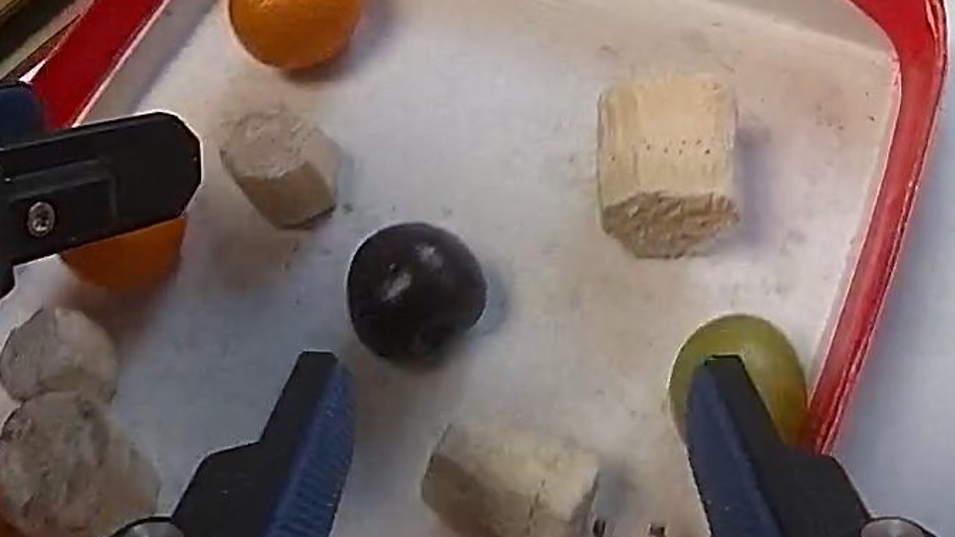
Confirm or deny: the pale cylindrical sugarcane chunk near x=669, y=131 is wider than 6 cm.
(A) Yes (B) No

B

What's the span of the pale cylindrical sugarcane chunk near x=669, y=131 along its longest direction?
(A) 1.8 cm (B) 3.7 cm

B

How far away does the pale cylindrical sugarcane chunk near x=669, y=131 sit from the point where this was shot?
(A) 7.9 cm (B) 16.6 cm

B

